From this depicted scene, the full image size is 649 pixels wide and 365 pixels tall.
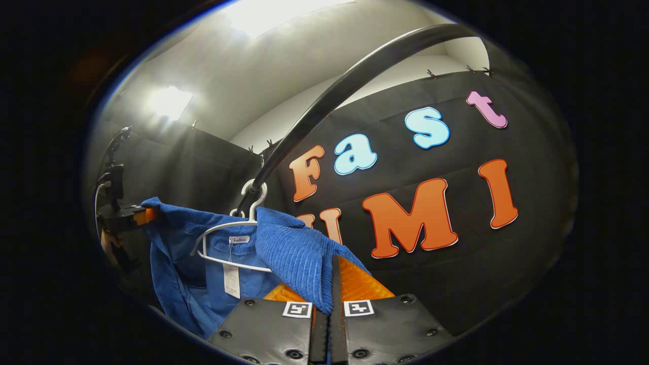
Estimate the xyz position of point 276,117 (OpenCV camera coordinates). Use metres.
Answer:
(-0.660, -1.040, 1.923)

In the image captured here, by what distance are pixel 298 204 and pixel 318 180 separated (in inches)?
8.44

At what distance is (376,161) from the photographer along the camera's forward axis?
2.439 feet

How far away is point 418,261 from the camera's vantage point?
0.53 metres

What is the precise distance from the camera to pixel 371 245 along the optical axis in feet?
2.21

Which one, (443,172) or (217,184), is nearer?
(443,172)

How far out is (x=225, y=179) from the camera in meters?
0.92

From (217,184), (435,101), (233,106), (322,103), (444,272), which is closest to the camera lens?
(322,103)

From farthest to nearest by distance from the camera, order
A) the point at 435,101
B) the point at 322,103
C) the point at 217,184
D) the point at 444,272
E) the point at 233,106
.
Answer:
1. the point at 233,106
2. the point at 217,184
3. the point at 435,101
4. the point at 444,272
5. the point at 322,103

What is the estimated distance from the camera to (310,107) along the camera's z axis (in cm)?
12.9

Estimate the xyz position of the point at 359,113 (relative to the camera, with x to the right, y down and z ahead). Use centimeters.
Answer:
(20.3, -50.5, 88.2)

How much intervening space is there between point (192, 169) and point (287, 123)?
130.7 centimetres

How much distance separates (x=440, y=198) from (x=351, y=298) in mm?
630

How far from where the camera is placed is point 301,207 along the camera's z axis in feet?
3.20

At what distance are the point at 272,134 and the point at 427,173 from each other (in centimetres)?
177.2

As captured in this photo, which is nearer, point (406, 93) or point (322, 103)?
point (322, 103)

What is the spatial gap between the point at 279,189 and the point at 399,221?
2.722 feet

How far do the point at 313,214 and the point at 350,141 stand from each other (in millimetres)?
513

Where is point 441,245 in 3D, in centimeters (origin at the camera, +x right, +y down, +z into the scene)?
(46.0, 26.6, 48.1)

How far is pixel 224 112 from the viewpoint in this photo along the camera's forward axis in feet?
6.24

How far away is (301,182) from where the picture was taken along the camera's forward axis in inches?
40.03

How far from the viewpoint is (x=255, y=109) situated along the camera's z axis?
205.1 cm

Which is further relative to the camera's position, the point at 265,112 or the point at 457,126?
the point at 265,112
